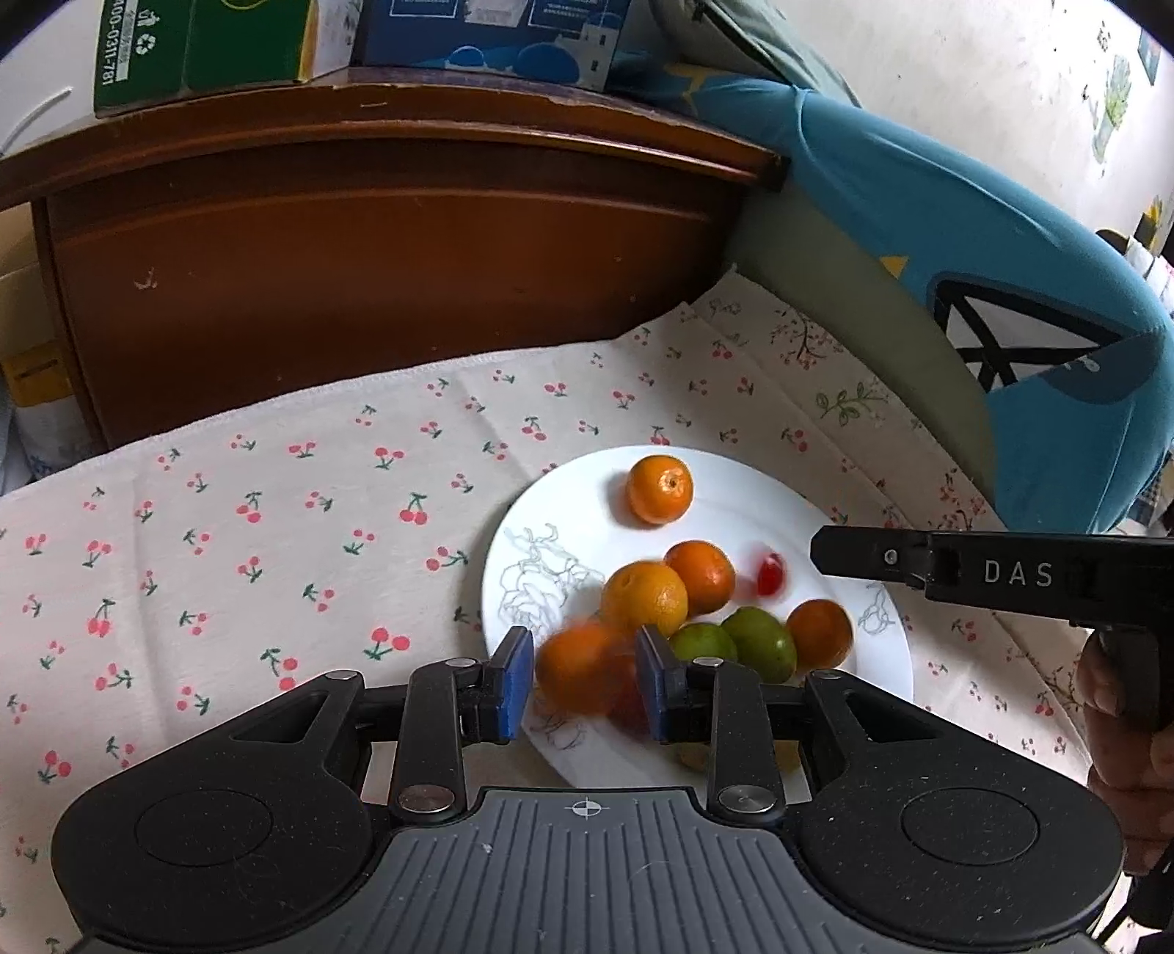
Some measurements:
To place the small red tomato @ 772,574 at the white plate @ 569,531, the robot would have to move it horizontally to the left in the image.
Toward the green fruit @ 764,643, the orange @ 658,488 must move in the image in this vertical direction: down.
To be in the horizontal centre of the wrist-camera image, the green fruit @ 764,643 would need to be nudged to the left.
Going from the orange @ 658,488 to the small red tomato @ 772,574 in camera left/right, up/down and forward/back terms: 6.0 cm to the right, 4.3 cm down and 1.0 cm forward.
